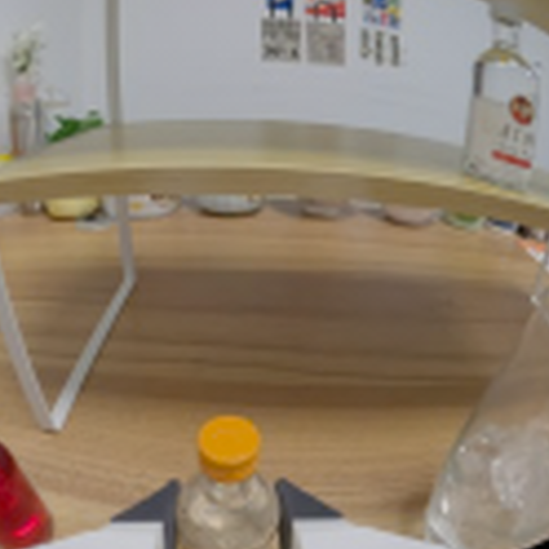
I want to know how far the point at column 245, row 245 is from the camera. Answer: Roughly 46.8 centimetres from the viewpoint.
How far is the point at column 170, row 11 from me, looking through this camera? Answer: Its depth is about 152.3 centimetres.
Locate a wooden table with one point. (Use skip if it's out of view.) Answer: column 276, row 343
